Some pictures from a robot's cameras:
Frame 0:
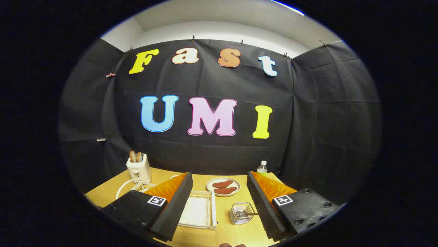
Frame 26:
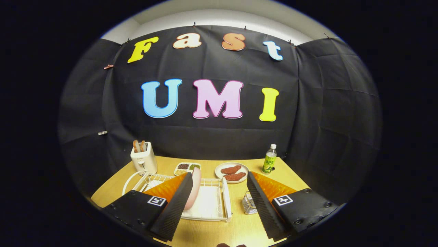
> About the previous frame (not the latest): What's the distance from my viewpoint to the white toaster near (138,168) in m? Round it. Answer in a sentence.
The distance between the lens and the white toaster near (138,168) is 0.46 m.
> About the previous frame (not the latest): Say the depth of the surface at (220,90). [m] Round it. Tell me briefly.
The depth of the surface at (220,90) is 0.81 m.
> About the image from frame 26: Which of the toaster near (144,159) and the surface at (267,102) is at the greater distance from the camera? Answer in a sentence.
When the toaster near (144,159) and the surface at (267,102) are compared by camera distance, the farther is the surface at (267,102).
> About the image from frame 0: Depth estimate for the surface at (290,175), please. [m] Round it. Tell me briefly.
The depth of the surface at (290,175) is 0.87 m.
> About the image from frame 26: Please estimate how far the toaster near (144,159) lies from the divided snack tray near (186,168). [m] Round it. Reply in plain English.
Straight-line distance, the toaster near (144,159) to the divided snack tray near (186,168): 0.27 m.
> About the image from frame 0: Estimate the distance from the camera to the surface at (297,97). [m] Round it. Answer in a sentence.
The surface at (297,97) has a depth from the camera of 0.89 m.
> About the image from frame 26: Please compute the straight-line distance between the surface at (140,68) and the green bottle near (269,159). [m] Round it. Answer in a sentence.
A string stretched from the surface at (140,68) to the green bottle near (269,159) would measure 1.18 m.
